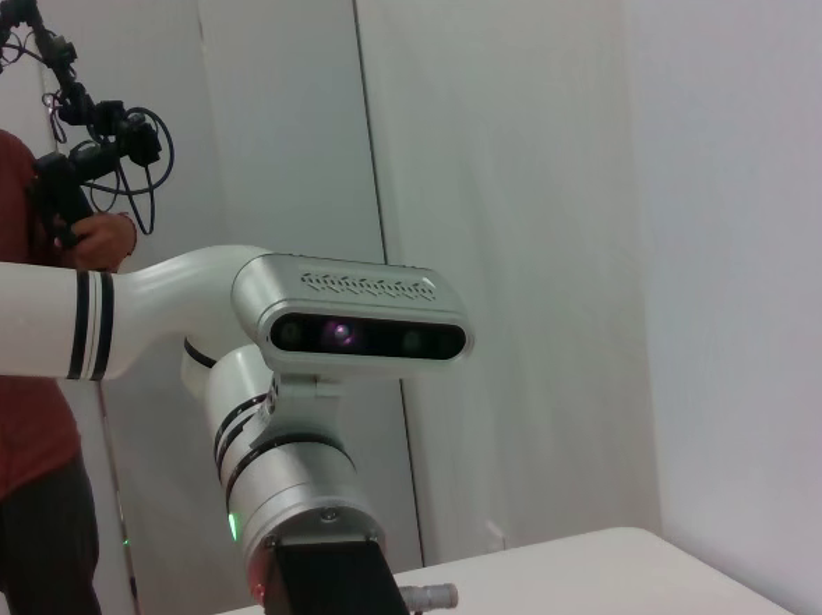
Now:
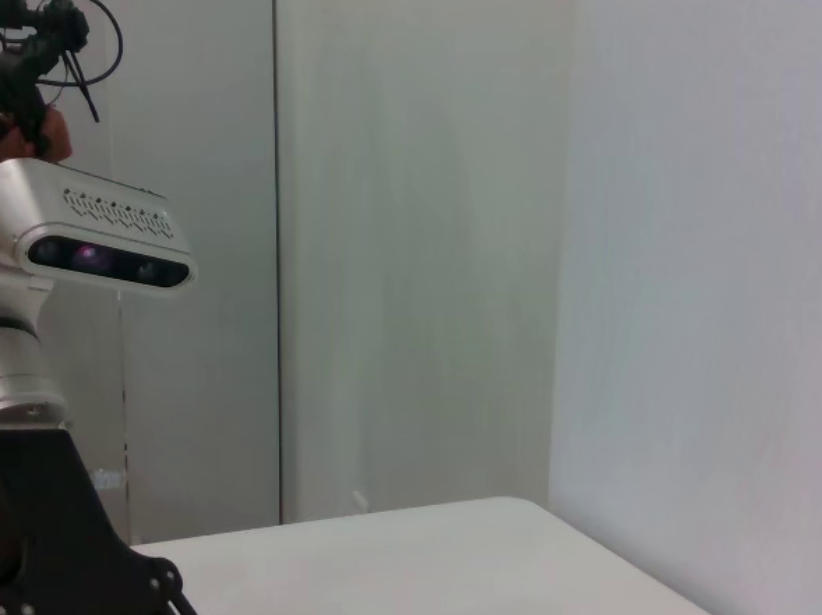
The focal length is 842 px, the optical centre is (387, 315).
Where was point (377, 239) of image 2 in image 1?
[483, 280]
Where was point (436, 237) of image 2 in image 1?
[538, 275]
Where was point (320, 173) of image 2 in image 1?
[424, 221]
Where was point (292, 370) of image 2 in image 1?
[417, 407]
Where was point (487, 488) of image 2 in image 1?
[613, 513]
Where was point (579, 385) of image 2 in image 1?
[678, 420]
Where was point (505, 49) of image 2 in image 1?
[584, 97]
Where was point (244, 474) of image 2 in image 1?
[383, 509]
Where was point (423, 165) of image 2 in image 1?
[519, 208]
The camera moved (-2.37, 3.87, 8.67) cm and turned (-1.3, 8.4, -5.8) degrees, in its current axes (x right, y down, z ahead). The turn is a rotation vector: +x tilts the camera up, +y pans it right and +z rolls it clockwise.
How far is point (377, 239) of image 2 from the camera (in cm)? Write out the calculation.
Same point in image 1: (483, 280)
Lens distortion: small
With the camera's turn undone = (483, 280) rotated by (1.3, -8.4, 5.8) degrees = (363, 265)
Parallax in y = 265 - 239 = 26 px
Pixels from centre = 265 - 315 = -50 px
Depth = (focal length · move down - pixels from centre · move ahead) / parallax = (842 · 3.87 - (-50) · 8.67) / 26 = (3258.54 - (-433.5)) / 26 = 3692.04 / 26 = 142.0 cm
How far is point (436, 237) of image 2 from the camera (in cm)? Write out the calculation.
Same point in image 1: (538, 275)
Lens distortion: small
With the camera's turn undone = (538, 275) rotated by (1.3, -8.4, 5.8) degrees = (417, 266)
Parallax in y = 266 - 237 = 29 px
Pixels from centre = 266 - 315 = -49 px
Depth = (focal length · move down - pixels from centre · move ahead) / parallax = (842 · 3.87 - (-49) · 8.67) / 29 = (3258.54 - (-424.83)) / 29 = 3683.37 / 29 = 127.0 cm
